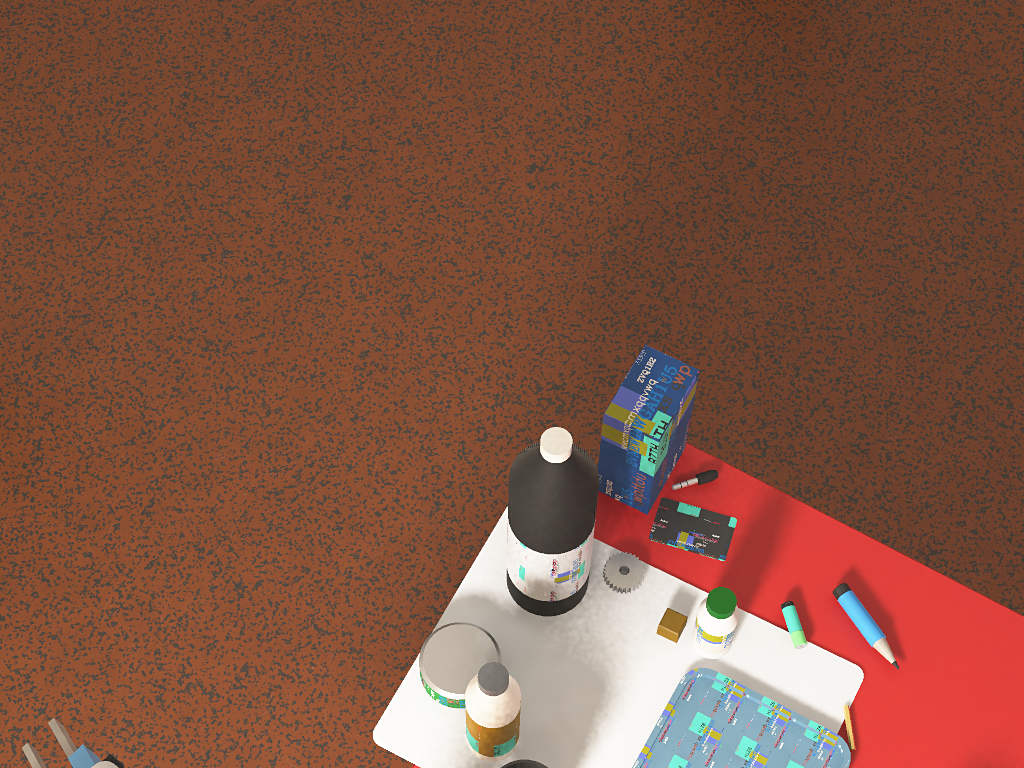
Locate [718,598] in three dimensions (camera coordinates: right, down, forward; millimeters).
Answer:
(208, 216, 2017)

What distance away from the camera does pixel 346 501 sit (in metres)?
2.945

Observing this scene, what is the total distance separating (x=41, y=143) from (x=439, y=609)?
1.056m

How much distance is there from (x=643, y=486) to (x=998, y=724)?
1.448ft

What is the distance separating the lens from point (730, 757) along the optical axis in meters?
2.040

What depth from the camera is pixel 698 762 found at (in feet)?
6.682

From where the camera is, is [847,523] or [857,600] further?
[847,523]

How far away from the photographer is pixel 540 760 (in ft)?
6.689

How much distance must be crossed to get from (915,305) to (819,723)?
1.207m

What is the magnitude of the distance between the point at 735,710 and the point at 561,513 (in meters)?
0.320

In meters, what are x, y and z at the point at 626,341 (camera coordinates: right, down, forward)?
(0.177, -0.066, 3.088)

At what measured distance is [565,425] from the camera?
301.3cm

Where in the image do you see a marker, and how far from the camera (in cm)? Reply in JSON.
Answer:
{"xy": [863, 621], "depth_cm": 210.3}

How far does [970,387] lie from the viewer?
3.054 m

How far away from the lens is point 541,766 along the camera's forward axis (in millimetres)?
1916

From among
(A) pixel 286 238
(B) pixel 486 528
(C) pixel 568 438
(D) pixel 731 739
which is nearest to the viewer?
(C) pixel 568 438

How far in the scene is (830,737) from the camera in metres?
2.043

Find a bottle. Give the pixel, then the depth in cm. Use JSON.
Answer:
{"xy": [551, 524], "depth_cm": 192.5}

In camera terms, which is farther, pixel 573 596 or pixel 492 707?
pixel 573 596
